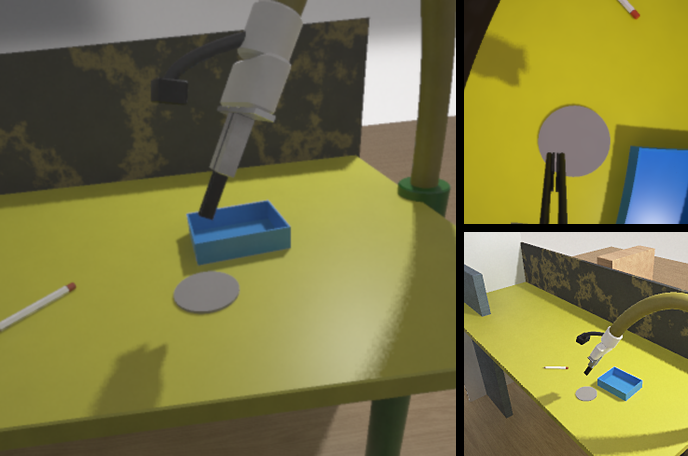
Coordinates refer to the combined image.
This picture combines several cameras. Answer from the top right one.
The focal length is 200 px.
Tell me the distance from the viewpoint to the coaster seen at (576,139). About 23.4 centimeters.
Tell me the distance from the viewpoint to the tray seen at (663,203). About 22.5 centimeters.
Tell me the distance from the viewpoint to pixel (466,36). About 64.0 centimeters.
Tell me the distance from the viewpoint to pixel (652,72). About 24.5 centimeters.
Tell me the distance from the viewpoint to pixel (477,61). About 25.0 centimeters.
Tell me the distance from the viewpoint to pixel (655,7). About 25.5 centimeters.
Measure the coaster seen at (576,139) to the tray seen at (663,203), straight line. About 14.8 centimeters.
